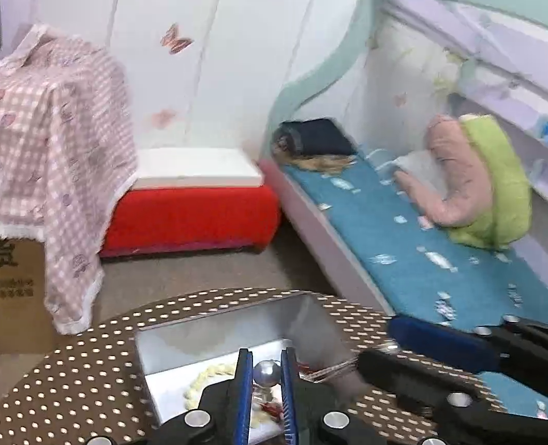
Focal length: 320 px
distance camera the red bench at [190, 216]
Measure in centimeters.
~123.6 centimeters.
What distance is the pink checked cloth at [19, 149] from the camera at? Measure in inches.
~18.1 inches.
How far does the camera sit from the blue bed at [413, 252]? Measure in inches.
~42.4 inches.
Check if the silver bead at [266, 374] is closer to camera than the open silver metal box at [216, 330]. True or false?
True.
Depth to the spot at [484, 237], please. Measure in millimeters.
~1267 millimeters.
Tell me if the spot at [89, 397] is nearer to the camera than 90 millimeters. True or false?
False.
